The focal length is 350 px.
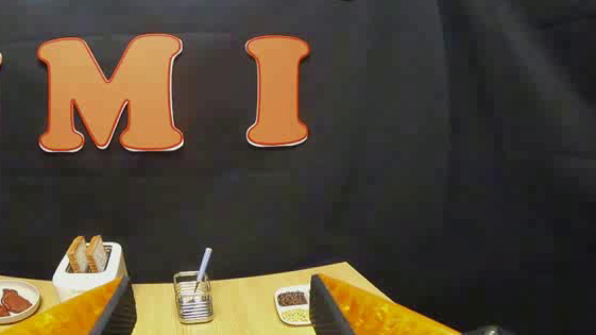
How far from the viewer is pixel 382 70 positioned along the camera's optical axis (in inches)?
35.49

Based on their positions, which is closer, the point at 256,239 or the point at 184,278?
the point at 184,278

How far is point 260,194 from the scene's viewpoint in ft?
2.750

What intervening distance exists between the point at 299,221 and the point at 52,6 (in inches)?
35.59

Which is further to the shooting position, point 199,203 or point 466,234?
point 466,234

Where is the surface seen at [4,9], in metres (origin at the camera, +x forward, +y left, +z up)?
(0.578, 0.750, 0.476)

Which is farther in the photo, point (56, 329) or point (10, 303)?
point (10, 303)

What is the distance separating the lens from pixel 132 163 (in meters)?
0.735

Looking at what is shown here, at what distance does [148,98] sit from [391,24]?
2.322 ft

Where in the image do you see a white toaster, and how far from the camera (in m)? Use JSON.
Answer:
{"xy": [87, 271], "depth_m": 0.542}

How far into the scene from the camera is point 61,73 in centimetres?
65.2

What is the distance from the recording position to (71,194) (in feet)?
2.326

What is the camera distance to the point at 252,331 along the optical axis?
62.7 centimetres

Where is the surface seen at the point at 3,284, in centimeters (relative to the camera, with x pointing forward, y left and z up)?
(58.2, 68.9, -36.1)

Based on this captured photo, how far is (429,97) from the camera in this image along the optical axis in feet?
3.114

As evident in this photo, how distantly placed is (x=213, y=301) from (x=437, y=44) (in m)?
1.020

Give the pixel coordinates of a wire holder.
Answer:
[193, 299]

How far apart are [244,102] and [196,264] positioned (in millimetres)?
474

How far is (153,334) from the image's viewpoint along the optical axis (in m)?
0.575
